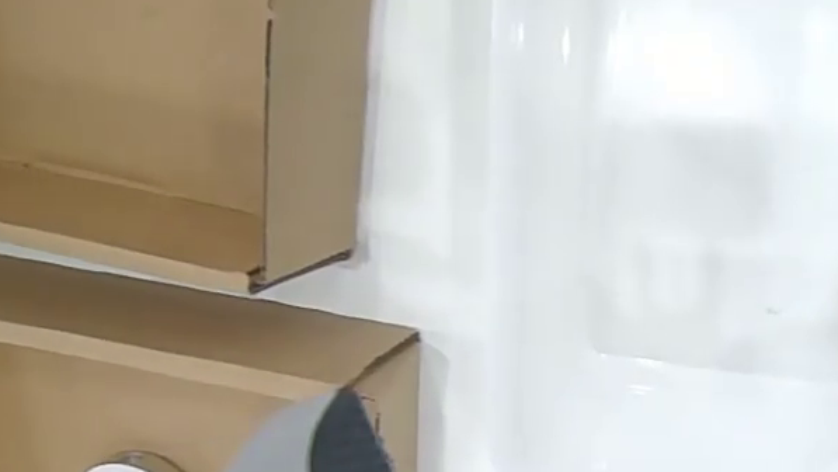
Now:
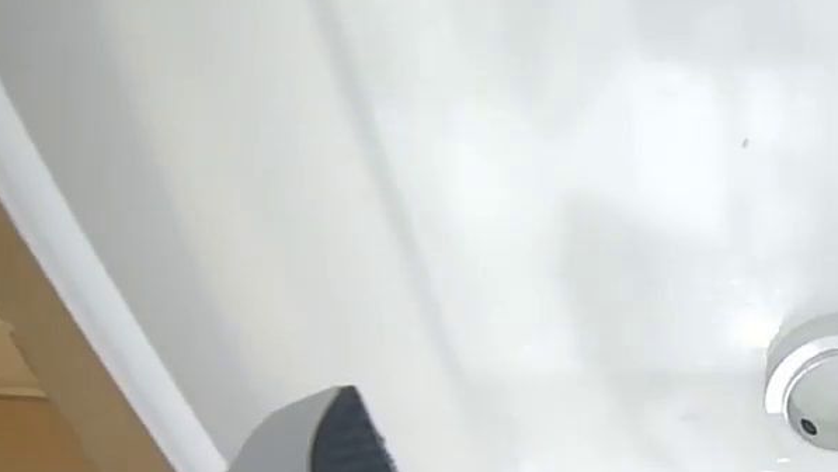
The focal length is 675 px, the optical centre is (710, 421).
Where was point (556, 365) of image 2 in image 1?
[674, 241]
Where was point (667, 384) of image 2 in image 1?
[765, 275]
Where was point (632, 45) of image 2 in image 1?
out of view
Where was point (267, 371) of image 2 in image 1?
[389, 199]
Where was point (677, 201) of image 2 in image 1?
[821, 114]
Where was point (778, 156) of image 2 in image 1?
out of view
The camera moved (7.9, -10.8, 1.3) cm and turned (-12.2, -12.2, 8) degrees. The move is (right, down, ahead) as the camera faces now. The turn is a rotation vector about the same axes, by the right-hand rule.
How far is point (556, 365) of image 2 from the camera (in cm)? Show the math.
Match in image 1: (674, 241)
Lens distortion: small
With the camera's turn undone = (674, 241) rotated by (12.2, 12.2, -8) degrees = (784, 70)
Disparity in y = 70 - 365 = -295 px
Pixels from centre = 70 - 421 = -351 px
Depth = (focal length · move down - pixels from centre · move ahead) / disparity = (675 · (-10.8) - (-351) · 1.3) / (-295) = (-7290 - (-456.3)) / (-295) = -6833.7 / (-295) = 23.2 cm
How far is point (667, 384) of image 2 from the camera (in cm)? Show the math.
Match in image 1: (765, 275)
Lens distortion: small
With the camera's turn undone = (765, 275) rotated by (12.2, 12.2, -8) degrees = (890, 87)
Disparity in y = 87 - 384 = -297 px
Pixels from centre = 87 - 421 = -334 px
Depth = (focal length · move down - pixels from centre · move ahead) / disparity = (675 · (-10.8) - (-334) · 1.3) / (-297) = (-7290 - (-434.2)) / (-297) = -6855.8 / (-297) = 23.1 cm
